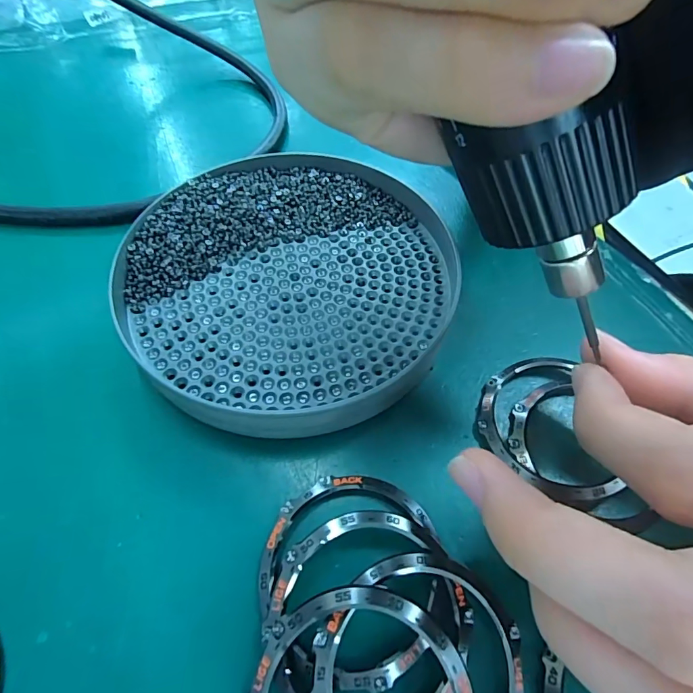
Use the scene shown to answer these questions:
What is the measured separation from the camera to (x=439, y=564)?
0.108 m

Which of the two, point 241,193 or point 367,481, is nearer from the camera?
point 367,481

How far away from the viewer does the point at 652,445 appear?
8.2cm

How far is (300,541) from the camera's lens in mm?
114

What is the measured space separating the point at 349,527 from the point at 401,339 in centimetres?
6.1

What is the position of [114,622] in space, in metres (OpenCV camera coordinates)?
(-0.058, 0.069, 0.118)

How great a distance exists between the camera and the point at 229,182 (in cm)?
17.4

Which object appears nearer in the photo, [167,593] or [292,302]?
[167,593]

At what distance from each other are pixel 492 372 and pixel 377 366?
0.040 m

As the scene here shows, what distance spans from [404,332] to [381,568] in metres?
0.072

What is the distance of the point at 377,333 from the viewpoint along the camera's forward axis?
14.9 centimetres

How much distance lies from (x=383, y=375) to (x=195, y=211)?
0.307 ft

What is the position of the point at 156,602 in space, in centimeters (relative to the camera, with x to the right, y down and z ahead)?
(-4.9, 6.6, 12.1)

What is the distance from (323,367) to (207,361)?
0.036 meters

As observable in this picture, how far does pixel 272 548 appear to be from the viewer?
11.7 cm

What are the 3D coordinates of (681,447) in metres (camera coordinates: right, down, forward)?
(0.062, 0.019, 0.078)

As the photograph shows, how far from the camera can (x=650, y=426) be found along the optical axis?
0.086 m

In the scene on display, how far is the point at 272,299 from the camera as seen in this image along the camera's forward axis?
155 mm

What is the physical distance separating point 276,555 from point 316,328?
68 millimetres

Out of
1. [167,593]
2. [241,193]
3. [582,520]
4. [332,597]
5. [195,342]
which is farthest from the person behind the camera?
[241,193]

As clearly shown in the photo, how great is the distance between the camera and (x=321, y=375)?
140 mm

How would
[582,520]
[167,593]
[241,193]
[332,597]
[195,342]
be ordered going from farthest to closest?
[241,193] > [195,342] > [167,593] > [332,597] > [582,520]
